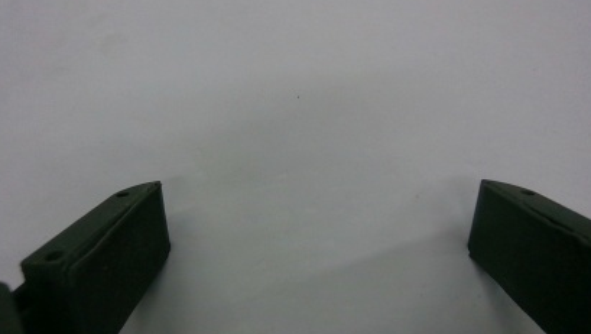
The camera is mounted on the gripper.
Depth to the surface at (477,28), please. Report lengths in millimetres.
152 mm

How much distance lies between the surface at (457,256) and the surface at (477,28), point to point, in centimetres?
11.7 cm

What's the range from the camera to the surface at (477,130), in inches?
5.1 in

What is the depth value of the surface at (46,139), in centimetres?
12.6 cm

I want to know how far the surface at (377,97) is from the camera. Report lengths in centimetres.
13.6 cm

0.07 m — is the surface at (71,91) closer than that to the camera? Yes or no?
No

